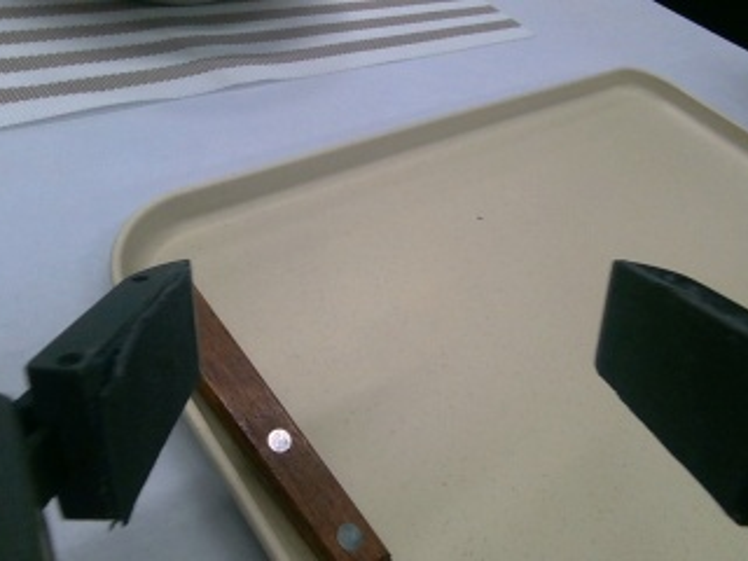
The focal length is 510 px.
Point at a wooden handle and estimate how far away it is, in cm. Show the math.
Location: (333, 529)
Endpoints: (248, 455), (294, 422)
Size in the image = √((294 − 248)² + (455 − 422)²) = 57 px
Actual size ≈ 1.3 cm
Distance from the camera = focal length × actual size / size in the image = 510 × 1.3 / 57 = 11.6 cm
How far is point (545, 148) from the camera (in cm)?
27.1
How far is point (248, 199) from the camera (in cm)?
18.7
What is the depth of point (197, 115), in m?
0.224
